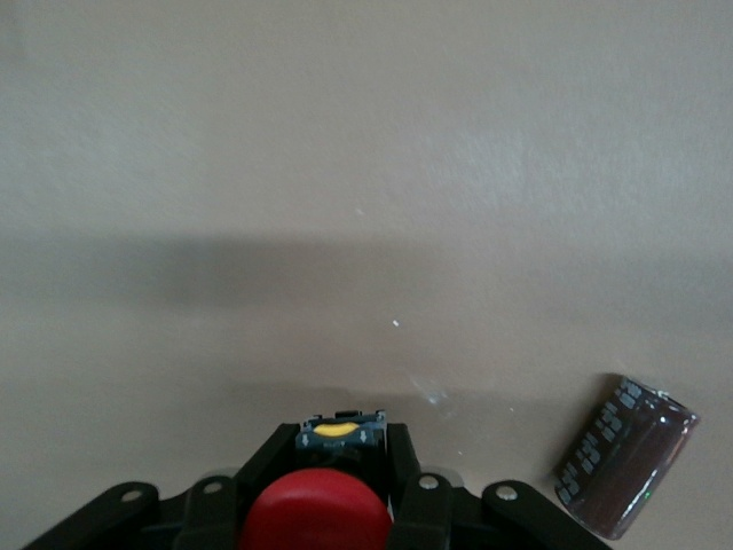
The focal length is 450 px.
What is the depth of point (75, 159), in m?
0.189
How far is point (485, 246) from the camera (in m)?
0.189
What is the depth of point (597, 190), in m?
0.184
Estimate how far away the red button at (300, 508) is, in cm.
11.0
